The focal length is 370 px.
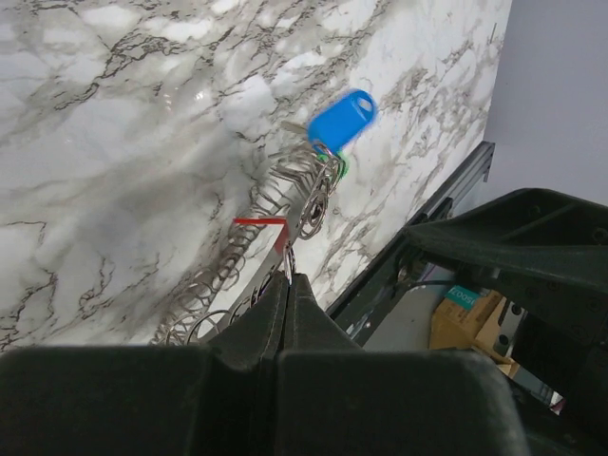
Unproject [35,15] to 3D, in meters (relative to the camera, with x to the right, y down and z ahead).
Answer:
(-0.103, -0.082, 0.140)

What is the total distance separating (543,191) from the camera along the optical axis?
17.4 centimetres

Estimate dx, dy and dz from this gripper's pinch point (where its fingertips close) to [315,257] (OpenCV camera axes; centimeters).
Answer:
(1.6, 0.6, 22.2)

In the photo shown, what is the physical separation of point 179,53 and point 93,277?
0.125 m

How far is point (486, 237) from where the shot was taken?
151mm

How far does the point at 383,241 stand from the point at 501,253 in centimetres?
35.9

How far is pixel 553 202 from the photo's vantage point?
171 mm

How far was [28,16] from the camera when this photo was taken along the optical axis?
5.46 inches

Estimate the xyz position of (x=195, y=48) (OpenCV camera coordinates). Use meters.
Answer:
(-0.059, -0.097, 0.195)

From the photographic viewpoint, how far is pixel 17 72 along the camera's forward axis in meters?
0.141

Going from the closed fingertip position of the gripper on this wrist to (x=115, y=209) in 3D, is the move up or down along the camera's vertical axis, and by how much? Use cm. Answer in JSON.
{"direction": "up", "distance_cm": 3.1}

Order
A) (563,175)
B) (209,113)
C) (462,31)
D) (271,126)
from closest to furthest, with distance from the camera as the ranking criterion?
(209,113) < (271,126) < (462,31) < (563,175)

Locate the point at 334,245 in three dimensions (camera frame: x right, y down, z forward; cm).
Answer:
(3.0, 1.4, 39.3)

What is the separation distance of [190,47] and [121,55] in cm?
3.8

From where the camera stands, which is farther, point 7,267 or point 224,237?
point 224,237

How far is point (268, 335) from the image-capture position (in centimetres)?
8.3

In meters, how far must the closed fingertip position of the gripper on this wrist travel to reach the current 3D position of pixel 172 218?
0.106

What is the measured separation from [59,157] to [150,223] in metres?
0.059

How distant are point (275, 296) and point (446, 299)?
0.864 metres

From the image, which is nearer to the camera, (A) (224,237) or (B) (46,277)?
(B) (46,277)

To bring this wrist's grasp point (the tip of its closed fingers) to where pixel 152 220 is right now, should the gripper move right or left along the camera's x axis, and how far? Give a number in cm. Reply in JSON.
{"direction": "left", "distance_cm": 8.1}

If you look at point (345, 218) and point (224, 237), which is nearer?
point (224, 237)

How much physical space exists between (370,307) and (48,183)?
0.451 meters

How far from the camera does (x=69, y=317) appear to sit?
191 mm

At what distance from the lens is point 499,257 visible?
5.50 inches

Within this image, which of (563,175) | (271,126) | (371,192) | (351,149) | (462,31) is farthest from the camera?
(563,175)

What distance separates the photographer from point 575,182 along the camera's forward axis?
0.714 m
